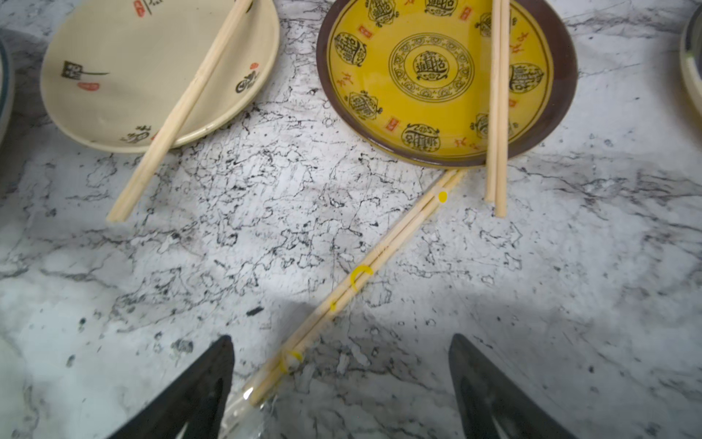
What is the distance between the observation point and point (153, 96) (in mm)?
169

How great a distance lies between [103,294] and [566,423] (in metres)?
0.233

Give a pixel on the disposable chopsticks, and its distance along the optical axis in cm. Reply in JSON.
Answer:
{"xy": [353, 281], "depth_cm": 12.6}

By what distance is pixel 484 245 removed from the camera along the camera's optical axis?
0.433 feet

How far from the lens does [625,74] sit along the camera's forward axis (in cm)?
16.4

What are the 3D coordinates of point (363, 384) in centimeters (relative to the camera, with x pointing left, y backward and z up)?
(-1.0, -11.5, -7.5)

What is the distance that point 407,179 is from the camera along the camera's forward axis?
0.146 meters

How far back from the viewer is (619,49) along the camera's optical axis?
17.1cm

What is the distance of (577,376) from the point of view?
0.369 feet

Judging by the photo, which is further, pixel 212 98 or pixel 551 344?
pixel 212 98

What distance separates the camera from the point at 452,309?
123 mm

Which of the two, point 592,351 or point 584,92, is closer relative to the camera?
point 592,351

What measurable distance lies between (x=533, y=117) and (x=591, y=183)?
4.9 cm

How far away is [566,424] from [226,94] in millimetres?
246

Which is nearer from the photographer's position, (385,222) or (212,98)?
(385,222)

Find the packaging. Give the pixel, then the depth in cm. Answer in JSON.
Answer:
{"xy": [237, 414], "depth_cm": 11.3}

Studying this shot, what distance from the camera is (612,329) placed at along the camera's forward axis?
0.387 ft

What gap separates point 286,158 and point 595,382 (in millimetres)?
187

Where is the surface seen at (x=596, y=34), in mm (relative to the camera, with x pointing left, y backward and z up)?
(-184, -176, 119)

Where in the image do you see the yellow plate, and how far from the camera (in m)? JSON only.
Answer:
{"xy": [417, 157], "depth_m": 0.131}
